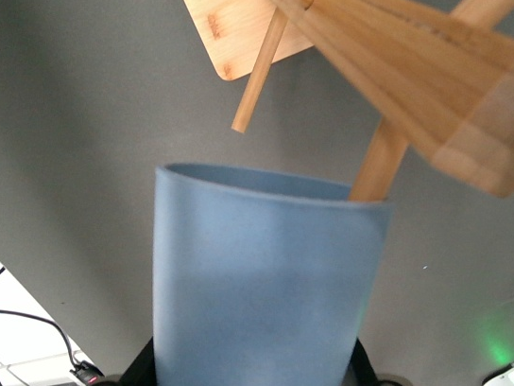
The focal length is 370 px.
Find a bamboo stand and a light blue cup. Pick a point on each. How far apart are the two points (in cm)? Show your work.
Bamboo stand: pixel (419, 80), depth ≈ 8.3 cm
Light blue cup: pixel (265, 317), depth ≈ 9.8 cm
Difference across the image ≈ 6.8 cm
Depth difference = 9.8 - 8.3 = 1.5 cm
Total distance = √(difference across the image² + depth difference²) = √(6.8² + 1.5²) = 7.0 cm
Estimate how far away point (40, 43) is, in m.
0.333
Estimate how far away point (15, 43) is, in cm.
33.0
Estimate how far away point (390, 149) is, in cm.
9.9
